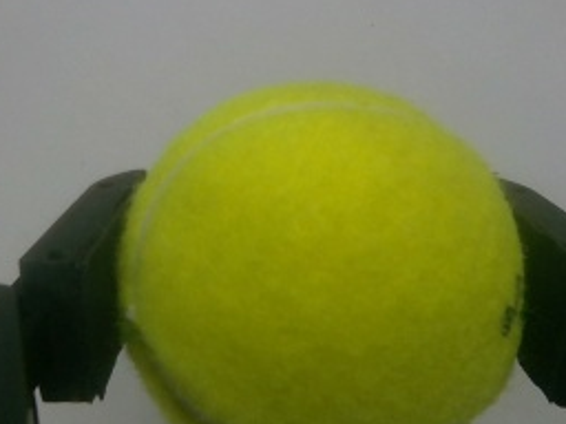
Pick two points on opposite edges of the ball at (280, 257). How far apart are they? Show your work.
True size ≈ 6.4 cm
Edges: (120, 257), (520, 257)
Size in pixels = 520 − 120 = 400 px
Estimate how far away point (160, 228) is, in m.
0.073
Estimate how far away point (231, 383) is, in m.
0.068
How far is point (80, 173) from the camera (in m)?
0.187
